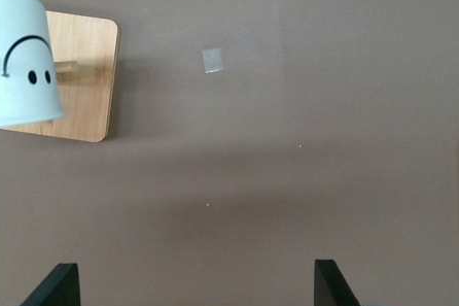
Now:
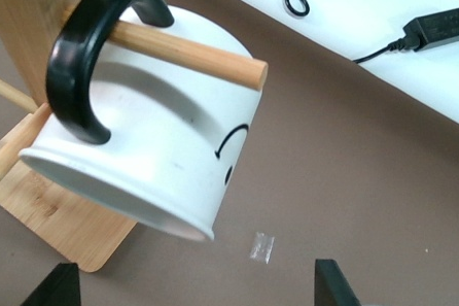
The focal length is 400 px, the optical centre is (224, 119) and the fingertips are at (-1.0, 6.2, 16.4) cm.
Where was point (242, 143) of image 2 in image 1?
[28, 50]
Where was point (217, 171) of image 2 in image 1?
[12, 84]
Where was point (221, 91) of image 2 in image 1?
out of view
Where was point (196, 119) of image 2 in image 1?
out of view
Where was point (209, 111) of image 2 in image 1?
out of view
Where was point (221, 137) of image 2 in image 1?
[0, 63]
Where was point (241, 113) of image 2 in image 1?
[7, 37]
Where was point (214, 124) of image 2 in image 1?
out of view
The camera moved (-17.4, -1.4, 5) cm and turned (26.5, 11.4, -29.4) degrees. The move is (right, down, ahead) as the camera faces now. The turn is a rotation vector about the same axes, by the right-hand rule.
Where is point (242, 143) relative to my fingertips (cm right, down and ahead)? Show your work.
Same point in image 1: (28, 50)
Lens distortion: small
With the camera's turn undone = (28, 50) rotated by (-26.5, -11.4, 29.4) degrees = (-53, 115)
Parallax in x = -53 - 242 = -295 px
Pixels from centre = -53 - 224 = -277 px
Depth = (focal length × move right - pixels from centre × move ahead) / parallax = (400 × (-17.4) - (-277) × 5) / (-295) = (-6960 - (-1385)) / (-295) = -5575 / (-295) = 18.9 cm
Right of the camera = (x - centre x) × depth / focal length = (242 - 224) × 18.9 / 400 = 0.9 cm
Down from the camera = (y - centre y) × depth / focal length = (143 - 119) × 18.9 / 400 = 1.1 cm
Offset = (right, down, depth) - fingertips = (0.9, 1.1, 18.9) - (-1.0, 6.2, 16.4) = (1.9, -5.1, 2.5) cm
Between the fingers? no
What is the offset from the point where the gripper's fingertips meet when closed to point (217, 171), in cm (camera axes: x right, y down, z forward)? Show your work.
Same point in image 1: (12, 84)
Lens distortion: small
With the camera's turn undone = (12, 84) rotated by (-26.5, -11.4, 29.4) degrees = (-98, 135)
Parallax in x = -98 - 217 = -315 px
Pixels from centre = -98 - 224 = -322 px
Depth = (focal length × move right - pixels from centre × move ahead) / parallax = (400 × (-17.4) - (-322) × 5) / (-315) = (-6960 - (-1610)) / (-315) = -5350 / (-315) = 17.0 cm
Right of the camera = (x - centre x) × depth / focal length = (217 - 224) × 17.0 / 400 = -0.3 cm
Down from the camera = (y - centre y) × depth / focal length = (171 - 119) × 17.0 / 400 = 2.2 cm
Offset = (right, down, depth) - fingertips = (-0.3, 2.2, 17.0) - (-1.0, 6.2, 16.4) = (0.7, -4.0, 0.6) cm
Between the fingers? no
